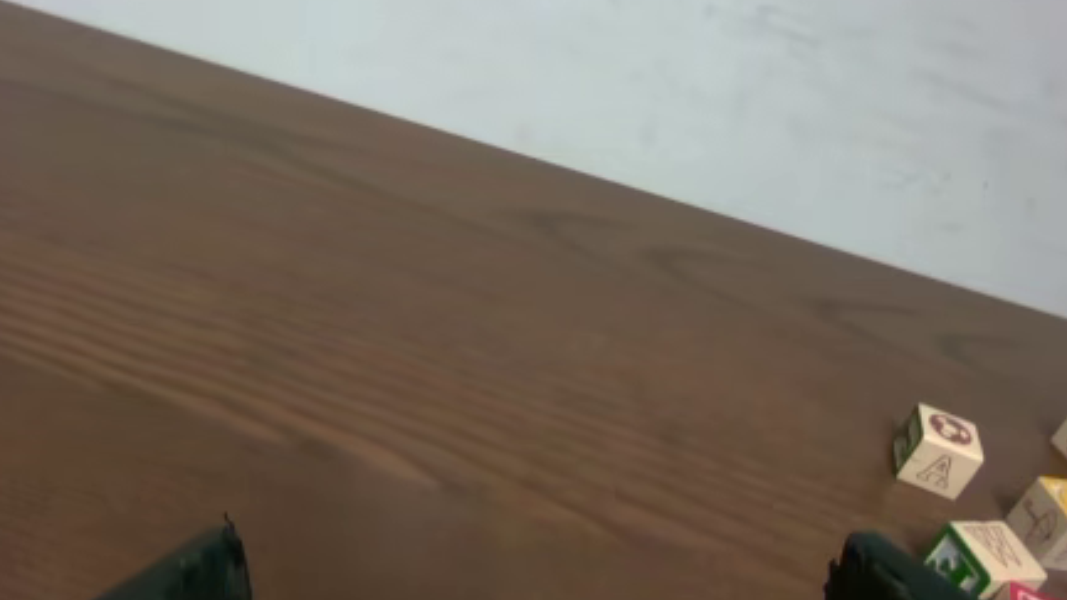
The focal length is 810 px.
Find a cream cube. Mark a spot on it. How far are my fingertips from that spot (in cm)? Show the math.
Where the fingertips would meet: pixel (534, 571), depth ≈ 9.5 cm
Cream cube: pixel (939, 458), depth ≈ 38.4 cm
Ahead = object depth − fingertip depth = 38.4 − 9.5 = 28.9 cm
Right of the fingertips ≈ 19.2 cm
Down from the fingertips ≈ 4.8 cm
Total distance = √(ahead² + right² + down²) = √(28.9² + 19.2² + 4.8²) = 35.0 cm
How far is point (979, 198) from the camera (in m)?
0.579
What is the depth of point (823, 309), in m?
0.529
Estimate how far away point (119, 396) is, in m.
0.316
